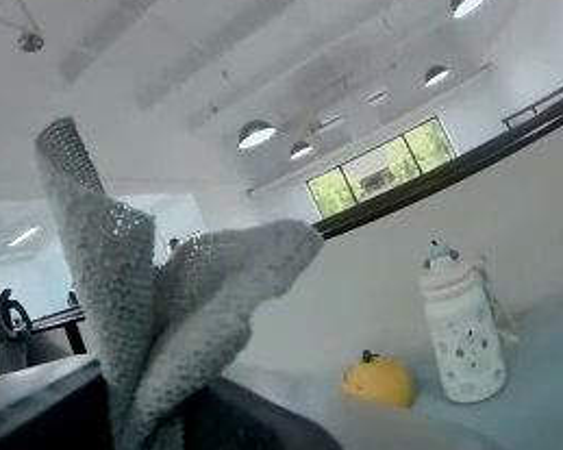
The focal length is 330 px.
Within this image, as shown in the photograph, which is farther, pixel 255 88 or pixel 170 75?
pixel 255 88

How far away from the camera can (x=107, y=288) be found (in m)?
0.07

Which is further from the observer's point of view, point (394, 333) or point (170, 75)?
point (170, 75)

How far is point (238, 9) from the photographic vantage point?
11.429 ft

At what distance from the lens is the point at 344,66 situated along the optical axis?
5.43m

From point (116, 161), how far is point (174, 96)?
1328 millimetres

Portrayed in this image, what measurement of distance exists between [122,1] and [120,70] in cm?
102.2

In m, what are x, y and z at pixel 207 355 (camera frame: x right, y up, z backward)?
(-0.016, -0.031, -0.075)

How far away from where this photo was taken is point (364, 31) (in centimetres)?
477.2

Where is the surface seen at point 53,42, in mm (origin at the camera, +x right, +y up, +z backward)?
(-2111, 1821, -2349)

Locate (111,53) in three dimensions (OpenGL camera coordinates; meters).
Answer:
(-1.760, 1.929, -2.972)

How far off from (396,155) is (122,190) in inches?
189.98

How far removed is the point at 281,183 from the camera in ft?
21.86

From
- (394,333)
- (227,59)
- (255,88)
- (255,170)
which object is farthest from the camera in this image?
(255,170)

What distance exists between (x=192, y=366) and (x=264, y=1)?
174.47 inches

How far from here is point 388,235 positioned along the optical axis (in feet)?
1.87

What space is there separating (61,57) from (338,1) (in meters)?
3.62

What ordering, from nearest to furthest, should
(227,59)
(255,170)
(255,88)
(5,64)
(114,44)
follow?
(5,64) < (114,44) < (227,59) < (255,88) < (255,170)

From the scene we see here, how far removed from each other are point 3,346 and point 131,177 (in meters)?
3.41

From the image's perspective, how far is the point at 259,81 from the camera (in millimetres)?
4811

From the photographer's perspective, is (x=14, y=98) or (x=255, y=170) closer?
(x=14, y=98)

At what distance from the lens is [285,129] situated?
249.51 inches

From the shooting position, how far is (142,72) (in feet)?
11.79
